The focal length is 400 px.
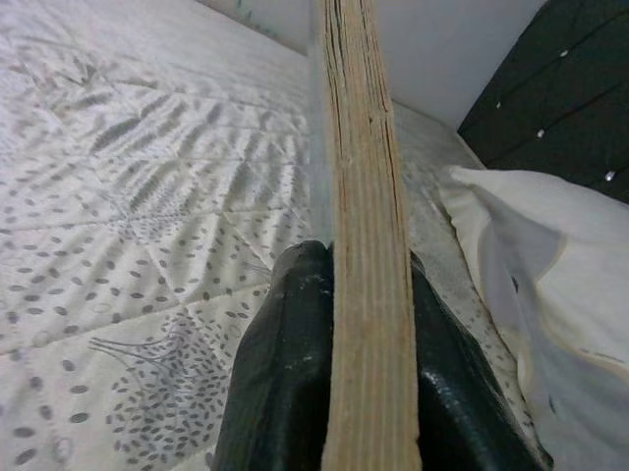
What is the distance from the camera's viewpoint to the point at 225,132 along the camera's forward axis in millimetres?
558

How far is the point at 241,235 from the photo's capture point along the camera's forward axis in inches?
15.55

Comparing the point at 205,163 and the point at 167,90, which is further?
the point at 167,90

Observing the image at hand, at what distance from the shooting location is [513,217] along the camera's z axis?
523 mm

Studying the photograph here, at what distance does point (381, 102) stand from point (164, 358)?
0.772ft

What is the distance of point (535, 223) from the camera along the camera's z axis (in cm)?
49.7

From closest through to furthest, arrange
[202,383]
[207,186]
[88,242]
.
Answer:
[202,383]
[88,242]
[207,186]

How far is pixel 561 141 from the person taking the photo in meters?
0.892

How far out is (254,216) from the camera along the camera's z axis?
1.410 ft

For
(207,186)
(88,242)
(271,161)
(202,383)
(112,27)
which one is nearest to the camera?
(202,383)

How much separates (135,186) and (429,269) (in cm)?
37.0

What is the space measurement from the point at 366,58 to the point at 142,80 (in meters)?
0.587

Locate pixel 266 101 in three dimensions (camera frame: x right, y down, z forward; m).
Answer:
(-0.094, -0.252, 0.741)

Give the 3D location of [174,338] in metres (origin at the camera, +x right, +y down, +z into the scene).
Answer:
(-0.098, 0.070, 0.273)

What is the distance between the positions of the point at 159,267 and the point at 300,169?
1.002ft

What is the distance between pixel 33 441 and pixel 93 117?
14.16 inches

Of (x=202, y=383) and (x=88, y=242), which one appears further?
(x=88, y=242)

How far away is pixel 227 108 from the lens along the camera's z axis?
2.068 feet

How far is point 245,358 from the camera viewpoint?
0.068 metres

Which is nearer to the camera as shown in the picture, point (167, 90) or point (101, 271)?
point (101, 271)

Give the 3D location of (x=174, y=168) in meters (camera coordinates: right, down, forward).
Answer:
(-0.155, -0.075, 0.433)

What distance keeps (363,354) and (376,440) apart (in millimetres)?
14

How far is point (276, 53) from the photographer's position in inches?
43.57
